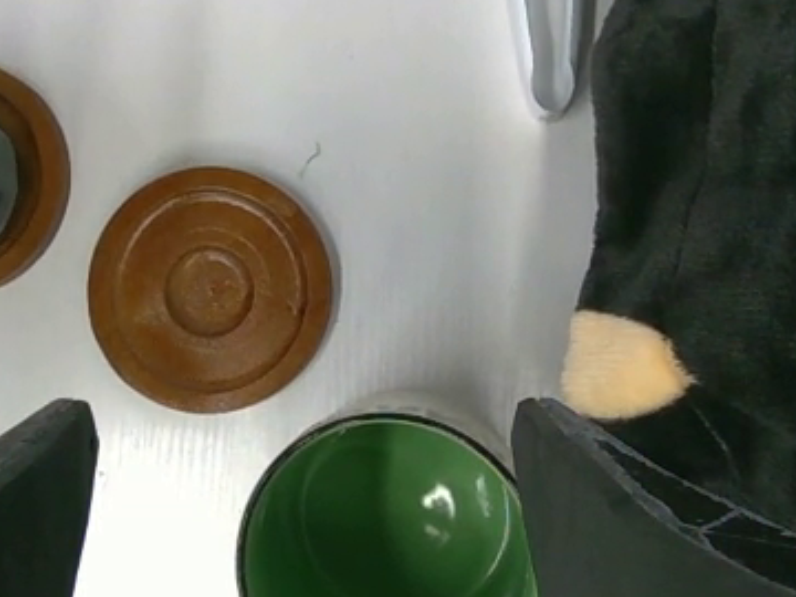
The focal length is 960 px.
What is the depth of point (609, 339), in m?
0.290
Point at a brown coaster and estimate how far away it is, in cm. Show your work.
Pixel: (208, 273)
Edge pixels: (89, 290), (332, 290)
Apparent size = 332 - 89 = 243 px
Actual size ≈ 11.0 cm
Distance from the camera = focal length × actual size / apparent size = 960 × 11.0 / 243 = 43.5 cm
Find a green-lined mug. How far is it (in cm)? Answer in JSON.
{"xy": [383, 560], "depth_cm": 41.3}
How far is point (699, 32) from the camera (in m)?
0.286
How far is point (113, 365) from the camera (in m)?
0.429
